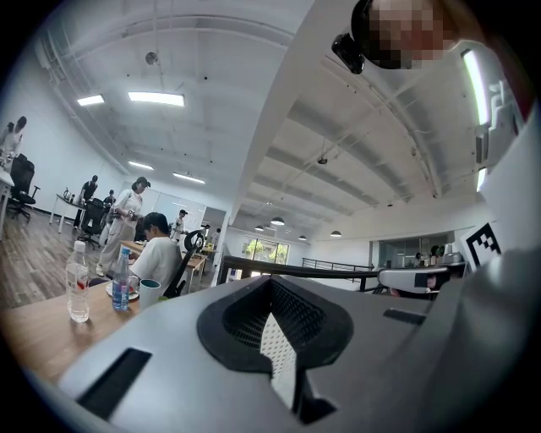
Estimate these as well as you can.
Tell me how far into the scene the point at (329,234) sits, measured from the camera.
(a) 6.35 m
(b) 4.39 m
(a) 6.35 m
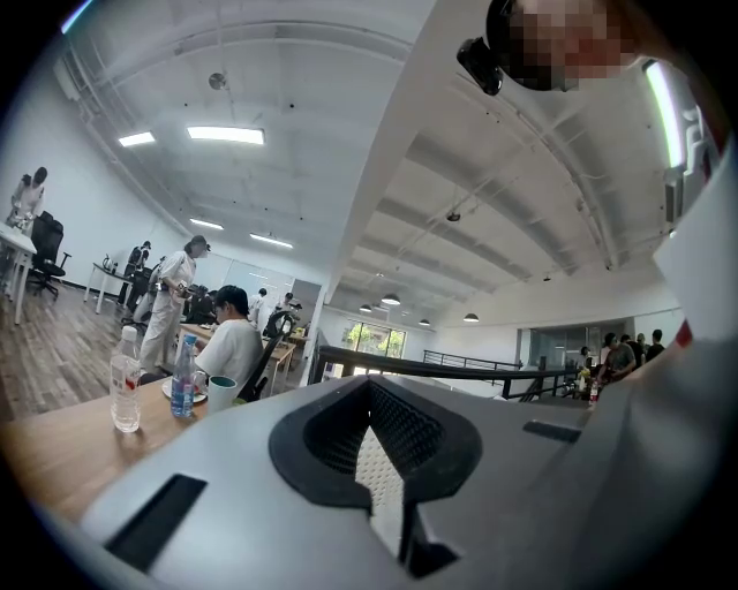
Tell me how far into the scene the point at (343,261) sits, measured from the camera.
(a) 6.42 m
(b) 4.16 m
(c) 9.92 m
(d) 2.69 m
(d) 2.69 m
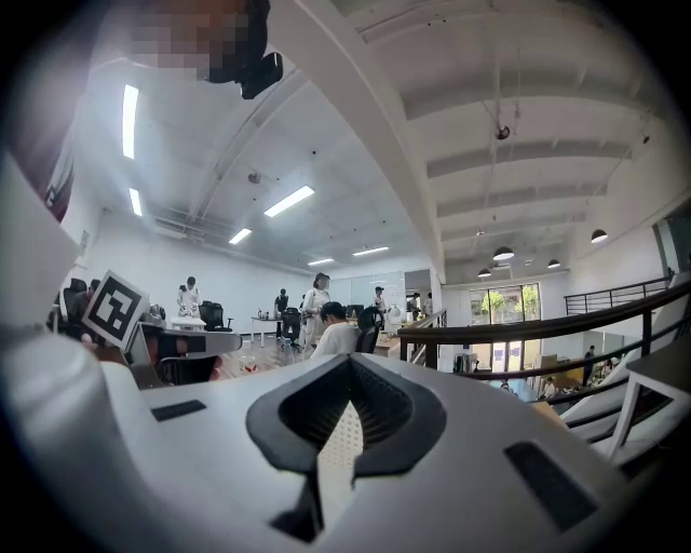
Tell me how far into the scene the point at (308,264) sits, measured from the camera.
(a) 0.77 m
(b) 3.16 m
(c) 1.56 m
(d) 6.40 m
(d) 6.40 m
